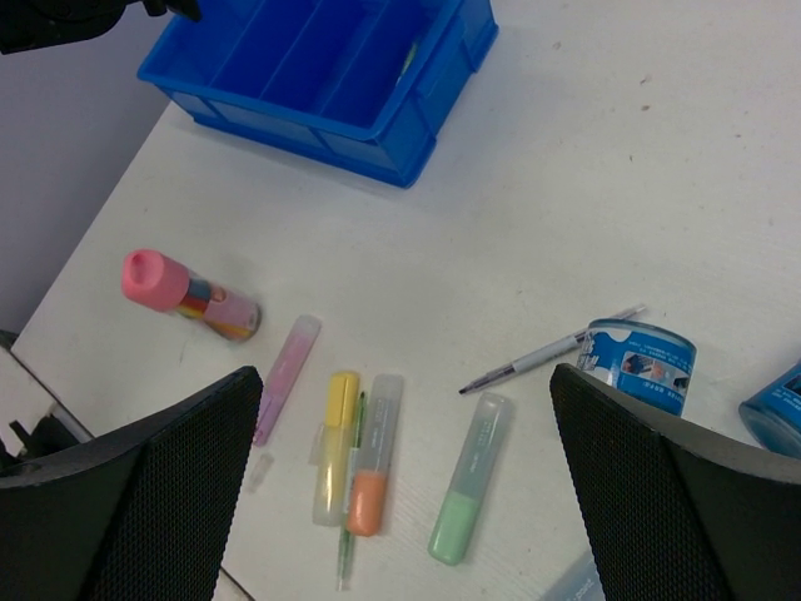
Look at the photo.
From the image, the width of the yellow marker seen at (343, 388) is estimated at 2.4 cm.
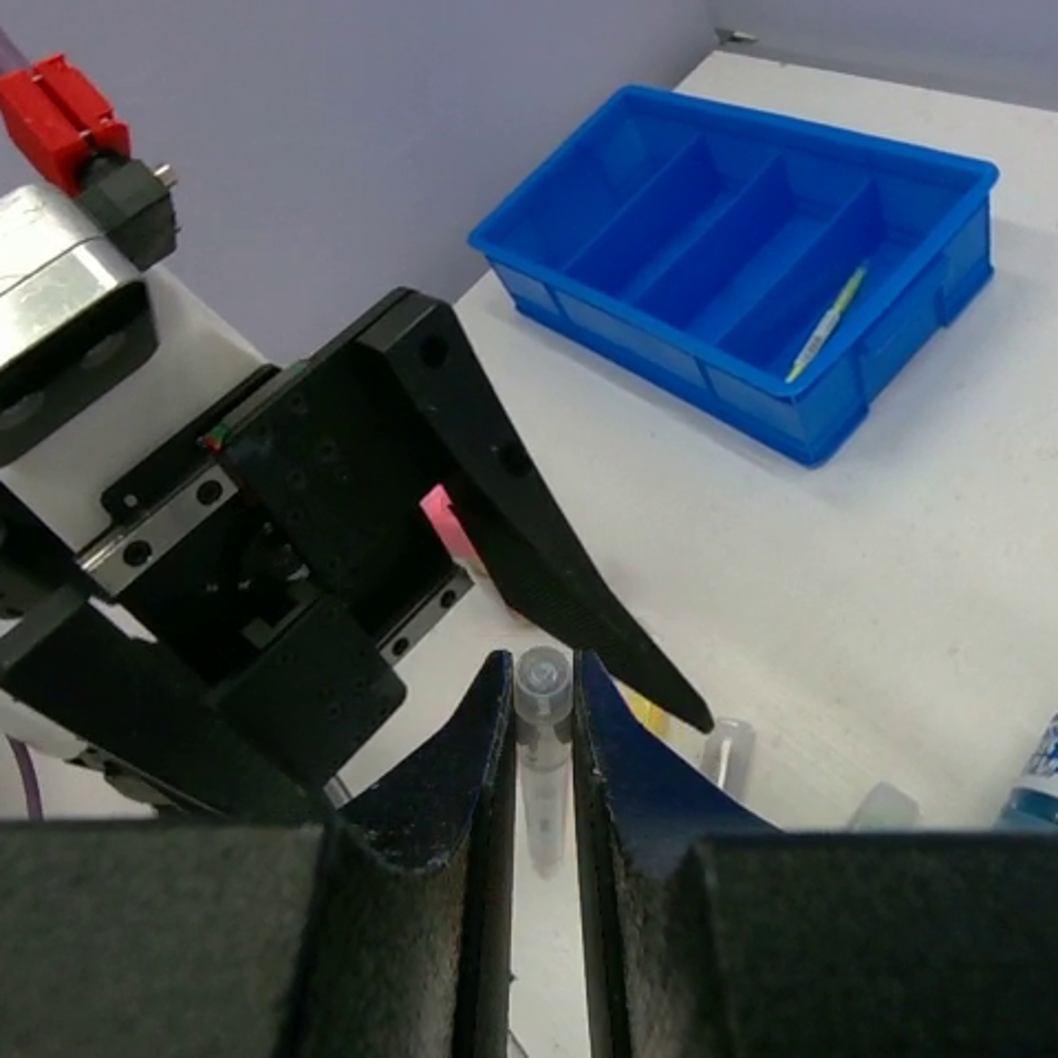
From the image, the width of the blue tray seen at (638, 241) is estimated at 20.6 cm.
